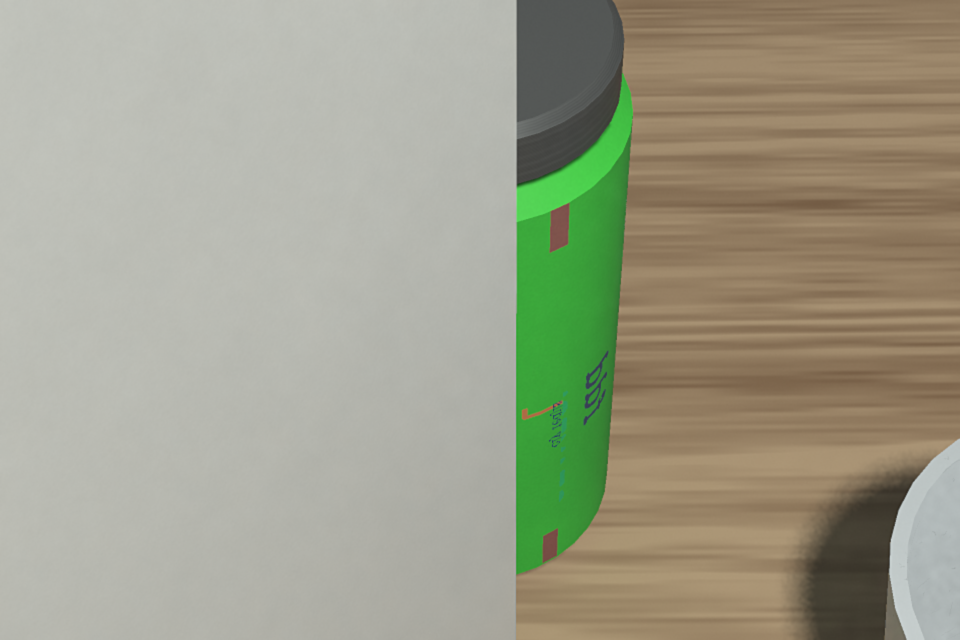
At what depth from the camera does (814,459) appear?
42.5 centimetres

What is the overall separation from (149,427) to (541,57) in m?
0.12

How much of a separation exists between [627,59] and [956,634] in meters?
0.23

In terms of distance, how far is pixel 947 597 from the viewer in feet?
1.13

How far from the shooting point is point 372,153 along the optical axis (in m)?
0.22

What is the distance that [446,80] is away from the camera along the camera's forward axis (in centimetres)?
22.8

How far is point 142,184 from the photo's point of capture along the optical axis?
18.7cm

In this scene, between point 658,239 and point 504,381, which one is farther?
point 658,239

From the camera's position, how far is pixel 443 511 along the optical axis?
0.981ft

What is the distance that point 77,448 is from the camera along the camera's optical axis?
201 millimetres

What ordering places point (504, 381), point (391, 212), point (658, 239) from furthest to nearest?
point (658, 239) → point (504, 381) → point (391, 212)

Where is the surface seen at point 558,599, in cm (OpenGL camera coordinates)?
(1.9, -6.6, -40.0)

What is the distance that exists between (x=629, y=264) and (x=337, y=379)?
0.23 meters

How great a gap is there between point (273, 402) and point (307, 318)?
1.3 centimetres

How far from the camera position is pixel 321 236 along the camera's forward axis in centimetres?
22.2

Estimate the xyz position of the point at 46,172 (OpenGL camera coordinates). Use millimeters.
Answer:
(-45, 15, -173)

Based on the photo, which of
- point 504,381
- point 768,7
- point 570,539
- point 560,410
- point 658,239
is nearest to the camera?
point 504,381

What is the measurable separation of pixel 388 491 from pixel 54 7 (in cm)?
13.1

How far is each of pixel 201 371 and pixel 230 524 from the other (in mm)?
34

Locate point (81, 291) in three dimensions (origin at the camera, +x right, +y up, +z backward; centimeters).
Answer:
(-4.4, 0.3, -18.7)

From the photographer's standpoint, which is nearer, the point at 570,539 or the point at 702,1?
the point at 570,539

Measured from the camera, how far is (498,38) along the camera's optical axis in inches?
9.18

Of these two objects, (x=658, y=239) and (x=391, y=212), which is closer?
(x=391, y=212)
